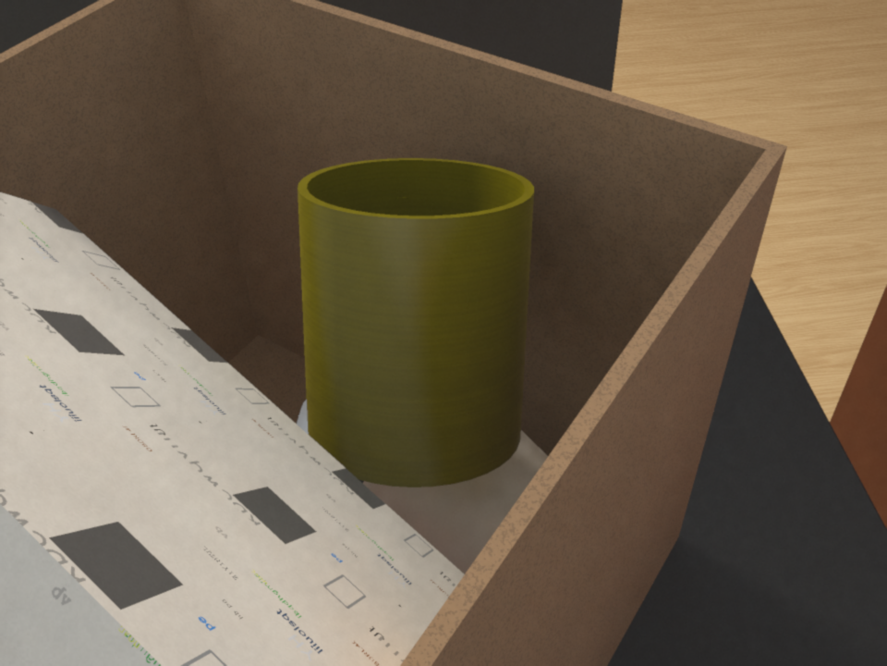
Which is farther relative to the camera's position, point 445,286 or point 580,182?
point 580,182

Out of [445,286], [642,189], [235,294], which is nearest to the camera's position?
[445,286]

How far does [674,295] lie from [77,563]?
162 millimetres

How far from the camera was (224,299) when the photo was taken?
0.52m

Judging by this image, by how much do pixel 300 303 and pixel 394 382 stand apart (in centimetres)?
21.0

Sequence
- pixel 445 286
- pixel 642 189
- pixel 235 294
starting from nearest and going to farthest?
pixel 445 286 → pixel 642 189 → pixel 235 294

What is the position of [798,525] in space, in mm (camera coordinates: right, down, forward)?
(169, 92, 465)

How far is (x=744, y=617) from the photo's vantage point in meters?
0.43

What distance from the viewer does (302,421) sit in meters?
0.47

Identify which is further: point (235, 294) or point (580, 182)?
point (235, 294)

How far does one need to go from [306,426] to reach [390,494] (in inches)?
4.15

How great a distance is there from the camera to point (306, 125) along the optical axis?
42.0 cm

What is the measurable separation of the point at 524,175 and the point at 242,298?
0.22m

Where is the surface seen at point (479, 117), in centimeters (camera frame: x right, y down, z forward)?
(1.4, -8.0, 36.2)

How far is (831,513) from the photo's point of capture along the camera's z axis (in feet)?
1.54

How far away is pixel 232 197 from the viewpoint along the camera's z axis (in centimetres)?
48.5

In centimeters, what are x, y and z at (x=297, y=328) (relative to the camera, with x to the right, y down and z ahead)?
(-7.9, -0.2, 52.8)

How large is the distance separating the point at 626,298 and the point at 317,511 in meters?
0.17

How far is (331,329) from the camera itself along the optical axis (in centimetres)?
31.5

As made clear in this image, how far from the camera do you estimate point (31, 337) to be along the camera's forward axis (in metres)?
0.23

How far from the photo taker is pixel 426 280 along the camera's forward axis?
298mm

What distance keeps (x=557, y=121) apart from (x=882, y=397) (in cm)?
44.8

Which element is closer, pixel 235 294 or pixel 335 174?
pixel 335 174
